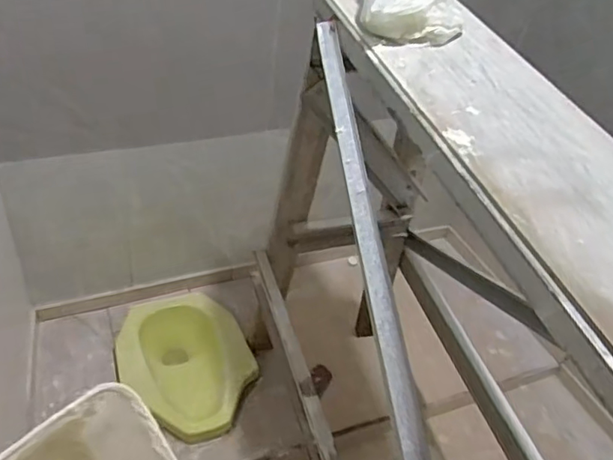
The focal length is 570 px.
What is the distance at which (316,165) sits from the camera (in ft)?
3.738

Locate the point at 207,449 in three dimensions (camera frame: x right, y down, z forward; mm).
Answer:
(-247, 541, 1420)

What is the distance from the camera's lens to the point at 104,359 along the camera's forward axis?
1.563 meters

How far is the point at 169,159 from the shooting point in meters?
1.517

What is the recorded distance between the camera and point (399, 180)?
4.044 feet

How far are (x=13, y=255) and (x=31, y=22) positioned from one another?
0.593 m

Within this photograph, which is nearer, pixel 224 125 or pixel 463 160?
pixel 463 160

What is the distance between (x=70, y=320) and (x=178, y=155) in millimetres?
580

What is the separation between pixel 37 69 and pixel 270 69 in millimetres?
558

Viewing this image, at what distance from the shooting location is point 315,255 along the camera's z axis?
180.3 cm

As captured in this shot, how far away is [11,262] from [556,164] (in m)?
1.292

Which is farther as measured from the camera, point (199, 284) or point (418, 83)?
point (199, 284)

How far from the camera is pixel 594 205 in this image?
608 mm

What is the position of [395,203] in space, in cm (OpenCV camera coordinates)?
(20.1, -6.2, 129.9)

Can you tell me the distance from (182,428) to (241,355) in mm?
248

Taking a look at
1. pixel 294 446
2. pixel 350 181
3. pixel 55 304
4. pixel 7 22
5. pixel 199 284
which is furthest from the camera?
pixel 199 284

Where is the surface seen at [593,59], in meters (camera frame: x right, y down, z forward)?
(0.805, -0.481, 1.605)

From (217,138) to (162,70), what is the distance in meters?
0.241

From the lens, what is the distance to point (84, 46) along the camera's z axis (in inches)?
48.88

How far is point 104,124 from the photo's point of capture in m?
1.380

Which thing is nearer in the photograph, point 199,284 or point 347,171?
point 347,171

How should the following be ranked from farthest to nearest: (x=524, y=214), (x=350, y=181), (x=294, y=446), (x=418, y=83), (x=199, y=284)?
(x=199, y=284) > (x=294, y=446) > (x=350, y=181) > (x=418, y=83) > (x=524, y=214)

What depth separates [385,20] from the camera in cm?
78.3
